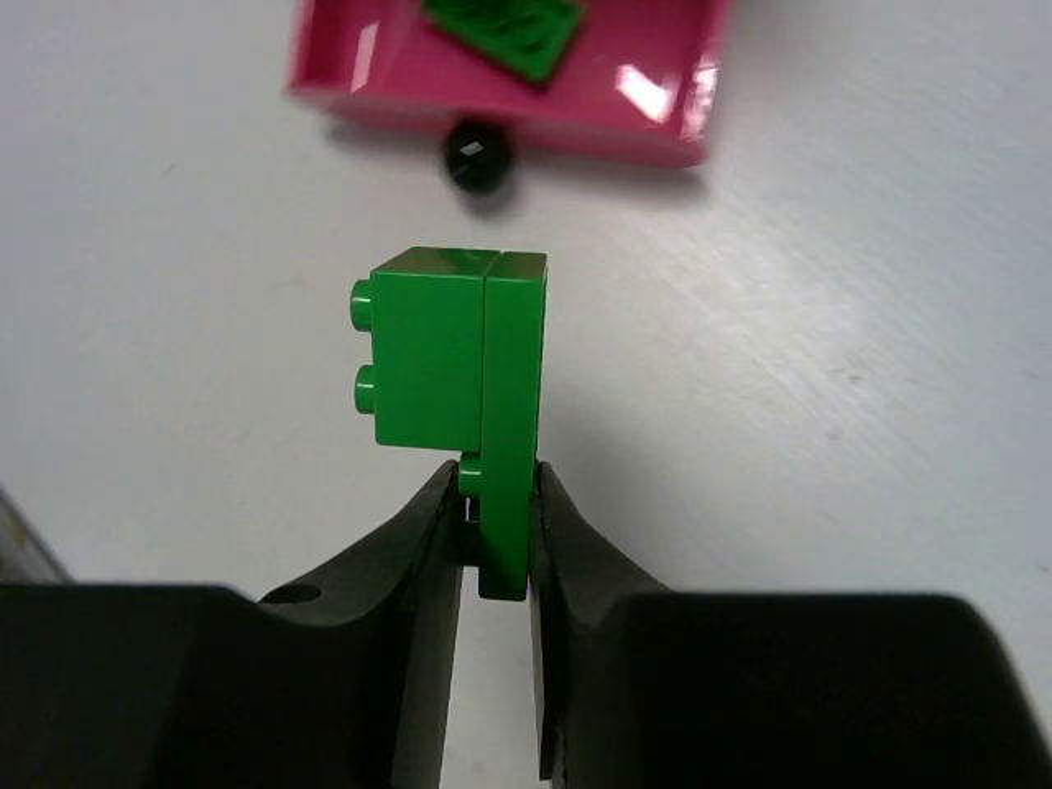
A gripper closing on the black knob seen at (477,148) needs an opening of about 2.7 cm.
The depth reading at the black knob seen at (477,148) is 25.0 cm.
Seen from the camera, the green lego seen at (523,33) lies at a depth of 26.0 cm.
